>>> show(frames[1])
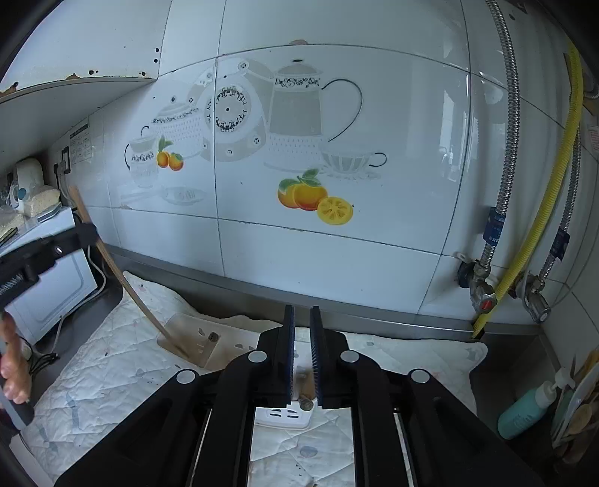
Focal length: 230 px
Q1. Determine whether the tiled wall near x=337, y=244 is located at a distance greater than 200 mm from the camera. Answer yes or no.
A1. Yes.

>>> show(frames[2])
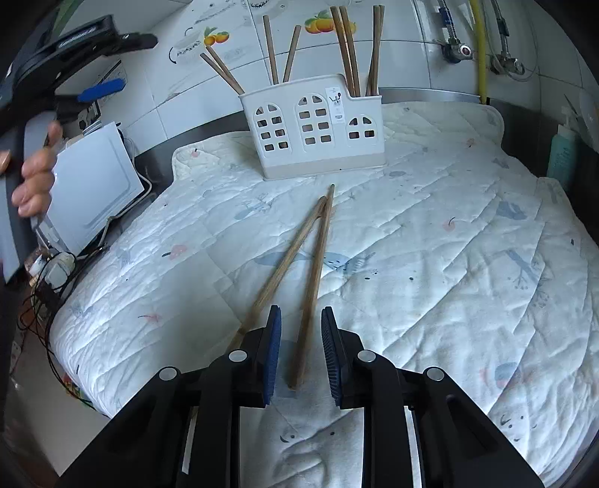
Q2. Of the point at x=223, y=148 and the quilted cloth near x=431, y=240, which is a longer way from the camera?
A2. The point at x=223, y=148.

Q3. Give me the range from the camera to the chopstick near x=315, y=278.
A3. Around 169 mm.

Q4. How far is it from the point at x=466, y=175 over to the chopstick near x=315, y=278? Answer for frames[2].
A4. Around 270 mm.

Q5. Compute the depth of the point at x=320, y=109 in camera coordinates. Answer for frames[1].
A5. Around 233 mm.

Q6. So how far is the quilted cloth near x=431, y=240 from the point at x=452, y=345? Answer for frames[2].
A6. Around 96 mm.

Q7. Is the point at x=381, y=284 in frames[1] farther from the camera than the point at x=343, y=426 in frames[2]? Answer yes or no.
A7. Yes.

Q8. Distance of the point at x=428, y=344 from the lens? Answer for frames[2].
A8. Around 112 mm.

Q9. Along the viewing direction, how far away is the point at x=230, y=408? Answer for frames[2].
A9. Around 52 mm.

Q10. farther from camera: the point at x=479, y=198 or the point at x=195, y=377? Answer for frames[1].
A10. The point at x=479, y=198.

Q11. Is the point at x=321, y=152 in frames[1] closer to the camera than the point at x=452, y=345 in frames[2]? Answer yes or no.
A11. No.

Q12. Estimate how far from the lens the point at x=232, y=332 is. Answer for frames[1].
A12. Around 264 mm.

